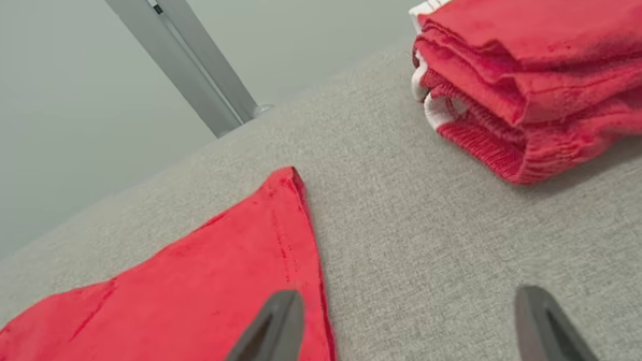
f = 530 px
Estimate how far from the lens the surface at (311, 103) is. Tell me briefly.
Around 0.387 meters.
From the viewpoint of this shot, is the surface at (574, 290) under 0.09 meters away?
no
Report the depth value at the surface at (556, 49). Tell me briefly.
I'd estimate 0.187 meters.
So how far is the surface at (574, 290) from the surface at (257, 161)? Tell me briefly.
Roughly 0.223 meters.
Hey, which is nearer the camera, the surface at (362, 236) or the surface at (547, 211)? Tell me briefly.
That's the surface at (547, 211).
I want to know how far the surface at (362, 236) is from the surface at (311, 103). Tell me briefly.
Looks like 0.170 meters.
